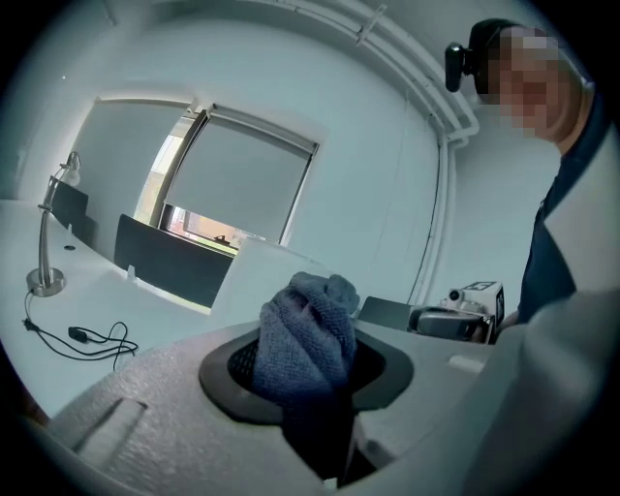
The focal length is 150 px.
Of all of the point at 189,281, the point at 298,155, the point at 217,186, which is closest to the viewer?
the point at 189,281

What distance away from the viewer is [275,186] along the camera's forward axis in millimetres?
765

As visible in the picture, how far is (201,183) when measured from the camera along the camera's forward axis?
25.57 inches

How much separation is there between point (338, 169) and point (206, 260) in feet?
2.42

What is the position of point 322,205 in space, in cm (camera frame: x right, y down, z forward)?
(6.4, -20.2, 68.8)

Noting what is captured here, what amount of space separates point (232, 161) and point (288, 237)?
0.54 metres

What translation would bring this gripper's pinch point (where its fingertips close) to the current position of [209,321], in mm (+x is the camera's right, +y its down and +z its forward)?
(-121, 31, 28)

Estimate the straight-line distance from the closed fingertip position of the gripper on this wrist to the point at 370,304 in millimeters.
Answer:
721

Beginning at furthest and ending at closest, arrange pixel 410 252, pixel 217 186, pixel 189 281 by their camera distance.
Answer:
pixel 410 252 > pixel 217 186 > pixel 189 281

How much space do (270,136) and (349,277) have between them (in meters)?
0.93

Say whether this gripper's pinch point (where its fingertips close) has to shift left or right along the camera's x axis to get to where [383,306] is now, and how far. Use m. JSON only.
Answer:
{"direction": "right", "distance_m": 0.409}

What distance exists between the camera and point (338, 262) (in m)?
0.74

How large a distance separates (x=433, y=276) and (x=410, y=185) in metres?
0.73

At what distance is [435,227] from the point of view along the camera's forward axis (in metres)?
0.96

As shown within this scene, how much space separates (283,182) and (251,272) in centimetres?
76.0

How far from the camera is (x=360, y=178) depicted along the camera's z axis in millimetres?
739

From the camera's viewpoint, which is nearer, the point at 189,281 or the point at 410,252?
the point at 189,281

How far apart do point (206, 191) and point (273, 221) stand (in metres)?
0.40

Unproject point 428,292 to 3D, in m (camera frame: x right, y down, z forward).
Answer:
(0.931, 0.346, 0.926)

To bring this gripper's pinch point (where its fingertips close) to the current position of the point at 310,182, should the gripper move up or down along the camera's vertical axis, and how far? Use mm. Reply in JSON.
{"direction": "up", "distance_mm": 366}

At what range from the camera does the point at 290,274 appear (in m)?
0.13

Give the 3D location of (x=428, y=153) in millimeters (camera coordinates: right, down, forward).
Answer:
(1051, -829, 937)

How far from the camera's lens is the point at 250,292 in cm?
12.6

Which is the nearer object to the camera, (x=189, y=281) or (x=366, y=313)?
(x=189, y=281)

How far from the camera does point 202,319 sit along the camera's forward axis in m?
0.48

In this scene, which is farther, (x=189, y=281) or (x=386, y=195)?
(x=386, y=195)

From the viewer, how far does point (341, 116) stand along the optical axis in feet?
2.20
